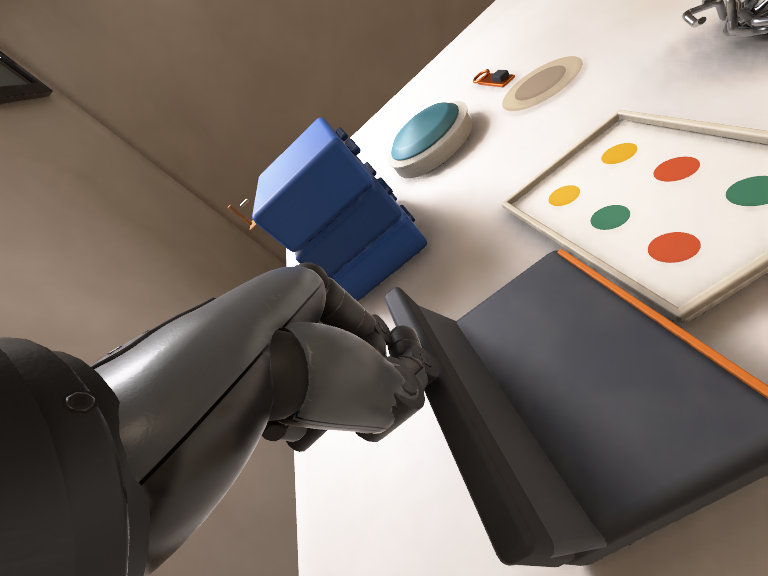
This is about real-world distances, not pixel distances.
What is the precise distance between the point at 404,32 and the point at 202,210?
149.4 centimetres

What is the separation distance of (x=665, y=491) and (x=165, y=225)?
1.786 meters

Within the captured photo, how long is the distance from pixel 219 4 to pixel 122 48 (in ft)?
1.606

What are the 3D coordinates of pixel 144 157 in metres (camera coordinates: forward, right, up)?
(1.687, -1.293, 0.704)

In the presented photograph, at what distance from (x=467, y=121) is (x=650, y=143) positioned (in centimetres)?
27.3

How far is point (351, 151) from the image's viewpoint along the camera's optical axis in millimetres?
343

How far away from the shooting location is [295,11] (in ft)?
4.988

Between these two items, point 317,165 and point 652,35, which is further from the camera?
point 652,35

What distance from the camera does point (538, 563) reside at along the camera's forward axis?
4.49 inches

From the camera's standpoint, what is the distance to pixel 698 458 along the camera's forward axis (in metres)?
0.131

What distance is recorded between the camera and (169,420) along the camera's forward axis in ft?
0.174

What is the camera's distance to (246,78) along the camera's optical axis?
5.302 ft

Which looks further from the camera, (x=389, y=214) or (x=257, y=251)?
(x=257, y=251)

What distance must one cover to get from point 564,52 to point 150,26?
1.836 metres

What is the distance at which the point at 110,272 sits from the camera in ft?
3.468

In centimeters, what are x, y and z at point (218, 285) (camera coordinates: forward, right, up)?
(148.6, -78.6, 1.2)

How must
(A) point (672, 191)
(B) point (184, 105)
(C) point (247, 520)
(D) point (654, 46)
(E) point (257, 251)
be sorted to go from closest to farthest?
(A) point (672, 191) < (D) point (654, 46) < (C) point (247, 520) < (B) point (184, 105) < (E) point (257, 251)

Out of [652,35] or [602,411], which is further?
[652,35]

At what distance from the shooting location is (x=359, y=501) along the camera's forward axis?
0.879ft

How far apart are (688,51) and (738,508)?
42.5 centimetres

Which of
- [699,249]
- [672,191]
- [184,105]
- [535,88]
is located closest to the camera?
[699,249]

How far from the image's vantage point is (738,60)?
28.7 centimetres

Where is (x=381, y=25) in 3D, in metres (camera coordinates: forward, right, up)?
(1.638, -0.013, 1.375)
